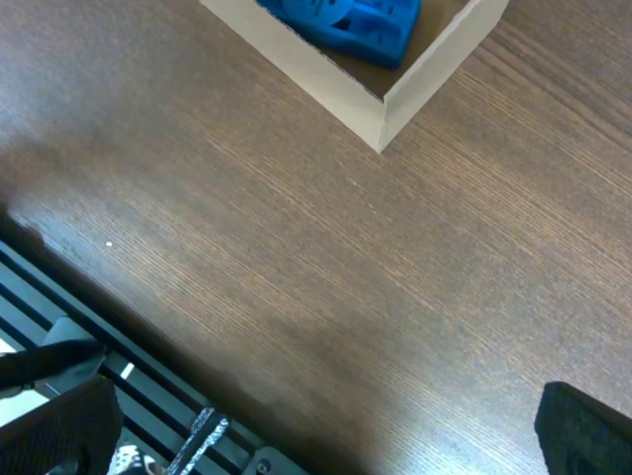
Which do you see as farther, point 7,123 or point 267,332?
point 7,123

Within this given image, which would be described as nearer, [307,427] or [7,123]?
[307,427]

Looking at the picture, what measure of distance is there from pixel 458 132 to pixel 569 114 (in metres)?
0.083

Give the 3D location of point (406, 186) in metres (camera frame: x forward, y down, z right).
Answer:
(0.328, -0.038, 0.068)

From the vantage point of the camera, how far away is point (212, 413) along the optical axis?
1.011 ft

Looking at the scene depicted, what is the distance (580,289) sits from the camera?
0.308 meters

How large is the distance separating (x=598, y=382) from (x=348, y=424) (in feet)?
0.596

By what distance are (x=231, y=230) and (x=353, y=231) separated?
0.095m

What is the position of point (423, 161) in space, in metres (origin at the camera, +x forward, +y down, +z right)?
(0.328, -0.057, 0.082)

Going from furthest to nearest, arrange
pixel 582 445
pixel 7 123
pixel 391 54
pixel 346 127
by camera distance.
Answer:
pixel 7 123
pixel 346 127
pixel 391 54
pixel 582 445

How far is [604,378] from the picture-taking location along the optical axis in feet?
0.989

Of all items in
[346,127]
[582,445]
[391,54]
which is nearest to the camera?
[582,445]

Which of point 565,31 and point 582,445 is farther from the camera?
point 565,31

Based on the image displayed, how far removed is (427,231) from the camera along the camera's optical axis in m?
0.324

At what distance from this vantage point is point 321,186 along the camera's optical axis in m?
0.335

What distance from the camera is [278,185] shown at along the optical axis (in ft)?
1.113

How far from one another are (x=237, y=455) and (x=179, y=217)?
0.180 meters

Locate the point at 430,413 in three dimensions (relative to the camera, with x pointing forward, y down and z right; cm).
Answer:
(31.4, 12.8, 8.3)

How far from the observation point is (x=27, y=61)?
1.220 feet

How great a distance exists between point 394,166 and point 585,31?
0.580ft

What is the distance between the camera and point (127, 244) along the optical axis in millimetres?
349

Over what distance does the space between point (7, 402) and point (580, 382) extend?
437mm

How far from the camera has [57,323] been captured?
320 mm
